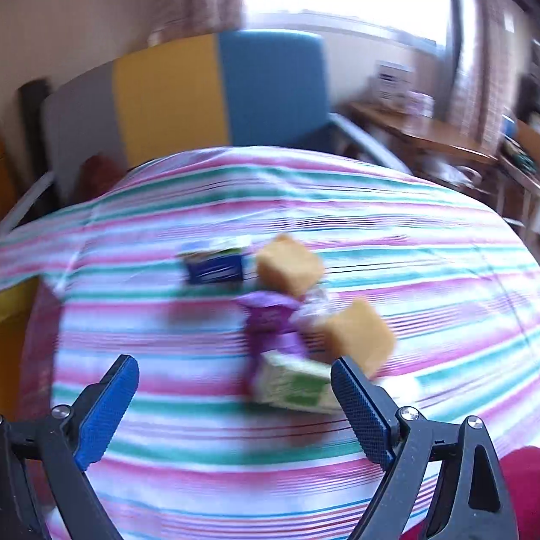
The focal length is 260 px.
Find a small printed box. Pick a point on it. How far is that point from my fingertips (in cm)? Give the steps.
Where the fingertips would meet: pixel (236, 356), depth ≈ 12.9 cm
Small printed box: pixel (211, 261), depth ≈ 28.5 cm
Ahead = object depth - fingertip depth = 28.5 - 12.9 = 15.6 cm
Right of the fingertips ≈ -2.6 cm
Down from the fingertips ≈ -6.1 cm
Straight-line distance = sqrt(ahead^2 + right^2 + down^2) = sqrt(15.6^2 + (-2.6)^2 + (-6.1)^2) = 17.0 cm
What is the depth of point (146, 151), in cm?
83.7
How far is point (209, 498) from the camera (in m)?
0.16
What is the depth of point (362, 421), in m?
0.07
